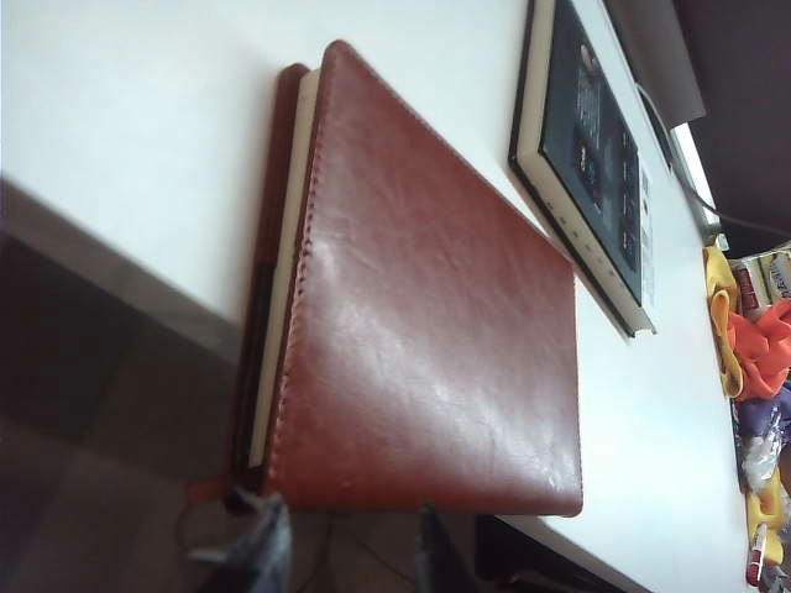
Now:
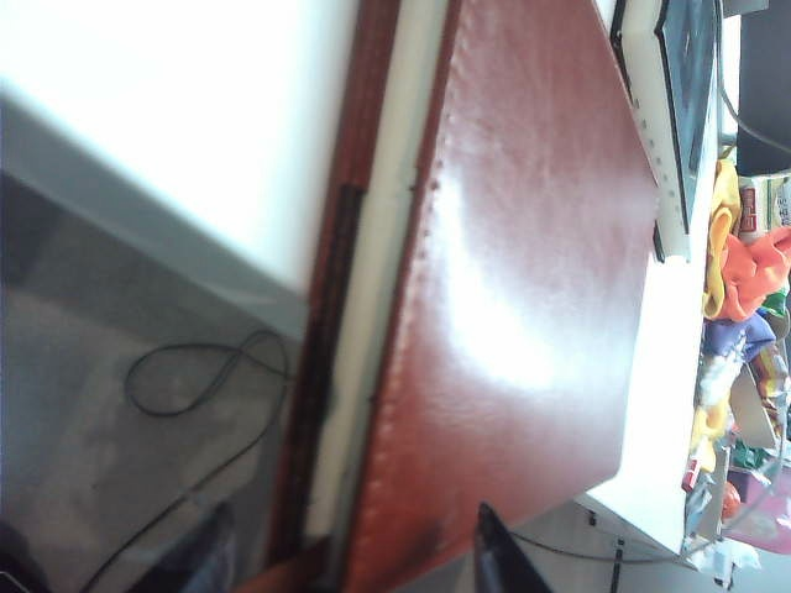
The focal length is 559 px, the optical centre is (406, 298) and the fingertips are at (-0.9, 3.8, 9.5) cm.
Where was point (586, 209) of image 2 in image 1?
[465, 275]
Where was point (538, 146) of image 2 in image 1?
[397, 231]
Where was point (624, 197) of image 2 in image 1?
[516, 268]
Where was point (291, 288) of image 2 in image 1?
[228, 321]
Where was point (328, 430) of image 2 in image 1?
[258, 406]
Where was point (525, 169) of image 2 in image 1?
[389, 243]
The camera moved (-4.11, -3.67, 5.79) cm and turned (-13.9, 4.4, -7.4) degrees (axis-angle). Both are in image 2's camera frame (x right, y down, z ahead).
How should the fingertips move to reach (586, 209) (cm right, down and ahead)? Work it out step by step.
Match in image 1: (465, 275)
Lens distortion: small
With the camera's turn undone = (465, 275) rotated by (13.9, -4.4, 7.4) degrees = (435, 141)
Disparity in x = 435 - 586 = -151 px
Pixels from centre = 435 - 406 = 29 px
Depth = (focal length * move right - pixels from centre * move ahead) / disparity = (559 * (-4.11) - 29 * 5.79) / (-151) = (-2297.49 - 167.91) / (-151) = -2465.4 / (-151) = 16.3 cm
Right of the camera = (x - centre x) * depth / focal length = (586 - 406) * 16.3 / 559 = 5.2 cm
Down from the camera = (y - centre y) * depth / focal length = (209 - 298) * 16.3 / 559 = -2.6 cm
From the fingertips = (right, down, depth) - fingertips = (5.2, -2.6, 16.3) - (-0.9, 3.8, 9.5) = (6.1, -6.4, 6.8) cm
Between the fingers? no
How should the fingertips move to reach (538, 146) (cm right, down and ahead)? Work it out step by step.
Match in image 1: (397, 231)
Lens distortion: small
With the camera's turn undone = (397, 231) rotated by (13.9, -4.4, 7.4) degrees = (370, 83)
Disparity in x = 370 - 538 = -168 px
Pixels from centre = 370 - 406 = -36 px
Depth = (focal length * move right - pixels from centre * move ahead) / disparity = (559 * (-4.11) - (-36) * 5.79) / (-168) = (-2297.49 - (-208.44)) / (-168) = -2089.05 / (-168) = 12.4 cm
Right of the camera = (x - centre x) * depth / focal length = (538 - 406) * 12.4 / 559 = 2.9 cm
Down from the camera = (y - centre y) * depth / focal length = (146 - 298) * 12.4 / 559 = -3.4 cm
From the fingertips = (right, down, depth) - fingertips = (2.9, -3.4, 12.4) - (-0.9, 3.8, 9.5) = (3.8, -7.2, 2.9) cm
Between the fingers? no
